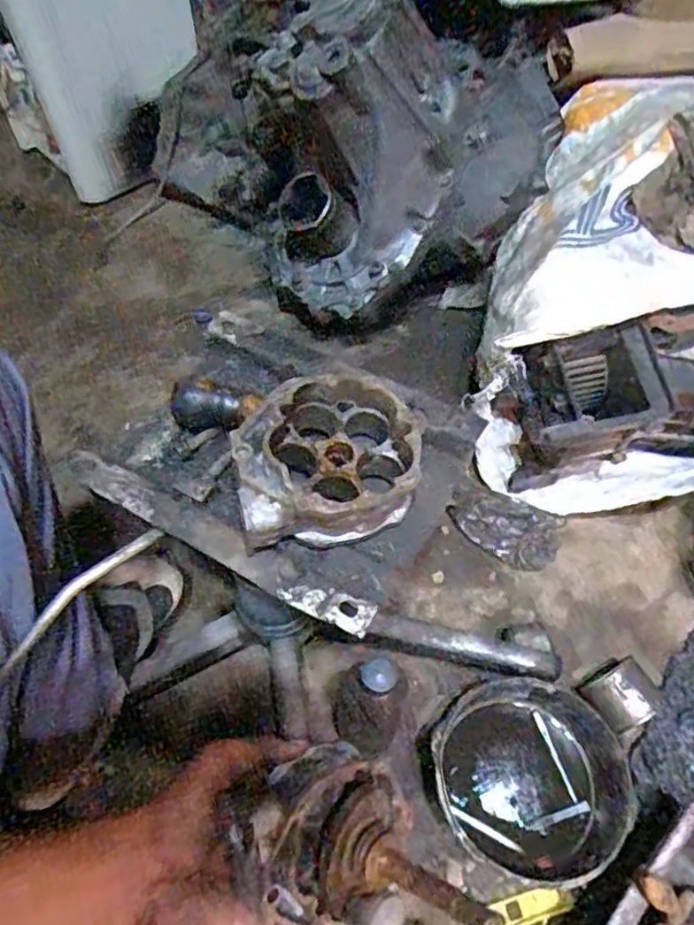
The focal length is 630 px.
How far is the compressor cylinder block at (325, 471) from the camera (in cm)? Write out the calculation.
Endpoints: (231, 454), (421, 454)
Physical span ≈ 12.1 cm
Apparent span = 421 - 231 = 190 px
Depth = focal length · physical span / apparent span = 630 · 12.1 / 190 = 40.1 cm
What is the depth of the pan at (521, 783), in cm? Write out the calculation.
Endpoints: (533, 679), (535, 884)
Physical span ≈ 21.9 cm
Apparent span = √((535 - 533)² + (884 - 679)²) = 205 px
Depth = focal length · physical span / apparent span = 630 · 21.9 / 205 = 67.3 cm
